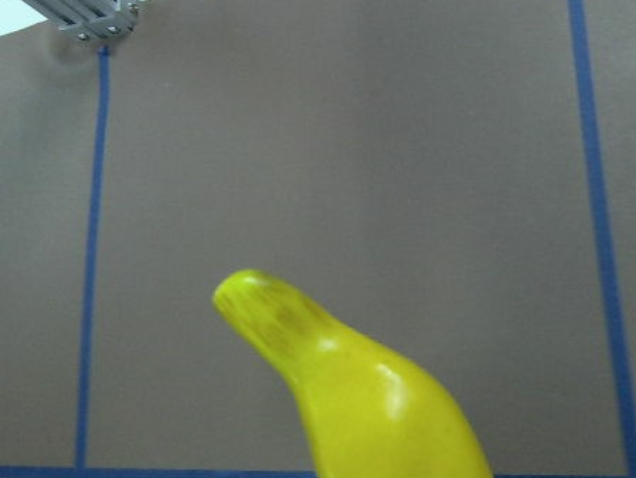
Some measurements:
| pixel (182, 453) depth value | 48.0 cm |
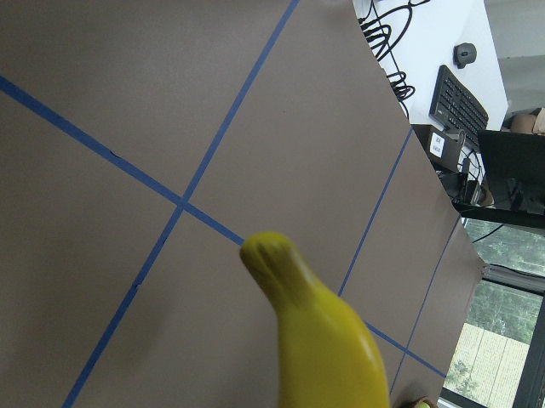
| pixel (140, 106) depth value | 40.1 cm |
